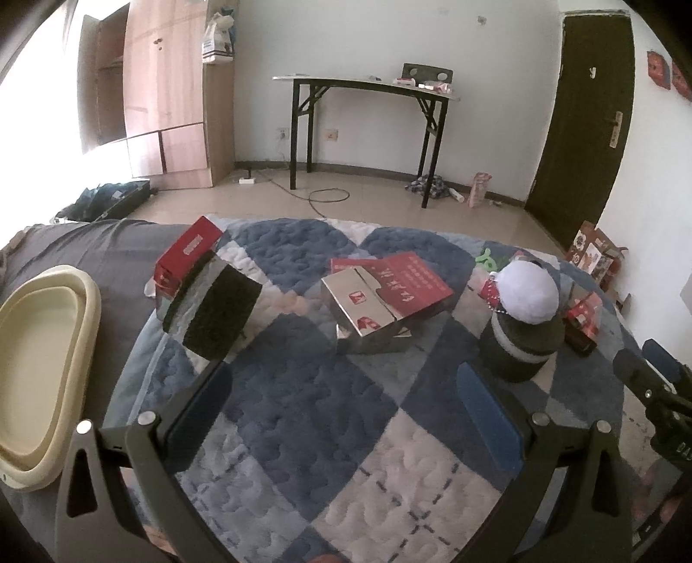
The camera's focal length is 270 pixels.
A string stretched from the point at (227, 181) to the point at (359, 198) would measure 3.2 feet.
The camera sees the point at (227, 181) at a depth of 5.6 feet.
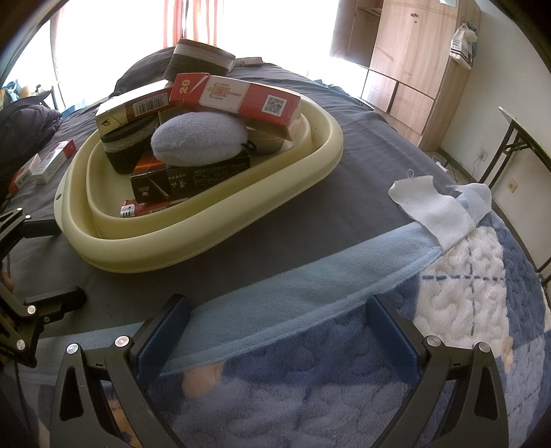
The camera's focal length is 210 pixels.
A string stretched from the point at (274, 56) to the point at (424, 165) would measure 6.3 feet.
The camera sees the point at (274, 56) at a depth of 4.6 feet.
